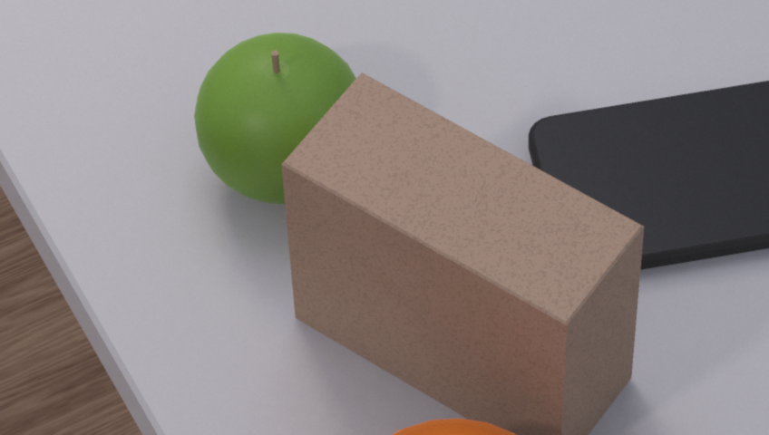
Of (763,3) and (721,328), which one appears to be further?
(763,3)

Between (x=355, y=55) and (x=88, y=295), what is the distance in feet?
0.470

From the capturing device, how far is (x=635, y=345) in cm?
107.6

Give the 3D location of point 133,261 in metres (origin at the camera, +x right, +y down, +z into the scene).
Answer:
(-0.091, 0.016, 1.102)

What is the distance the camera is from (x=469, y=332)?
3.321ft

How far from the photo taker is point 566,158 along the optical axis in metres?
1.113

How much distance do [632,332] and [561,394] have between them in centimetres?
4.8

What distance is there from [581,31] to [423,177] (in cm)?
17.6

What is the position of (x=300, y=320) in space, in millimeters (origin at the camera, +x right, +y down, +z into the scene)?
(-30, 37, 1084)

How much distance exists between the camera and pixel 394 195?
99.8cm

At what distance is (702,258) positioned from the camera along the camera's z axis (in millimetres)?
1094

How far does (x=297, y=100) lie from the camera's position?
42.21 inches

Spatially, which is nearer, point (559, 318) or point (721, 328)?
point (559, 318)

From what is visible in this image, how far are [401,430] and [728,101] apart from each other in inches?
8.51

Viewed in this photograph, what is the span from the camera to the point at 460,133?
1011 millimetres

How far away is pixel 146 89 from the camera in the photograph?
1.146 m

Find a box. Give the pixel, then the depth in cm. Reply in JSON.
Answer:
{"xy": [461, 265], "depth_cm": 98.2}

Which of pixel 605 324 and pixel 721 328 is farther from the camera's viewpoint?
pixel 721 328
